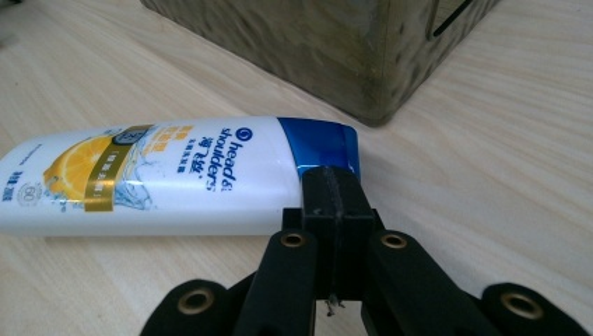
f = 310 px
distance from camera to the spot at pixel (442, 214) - 132 mm
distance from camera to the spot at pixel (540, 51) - 172 mm
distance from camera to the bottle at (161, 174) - 125 mm
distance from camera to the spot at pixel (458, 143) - 149 mm
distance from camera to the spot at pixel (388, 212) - 136 mm
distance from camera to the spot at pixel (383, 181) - 145 mm
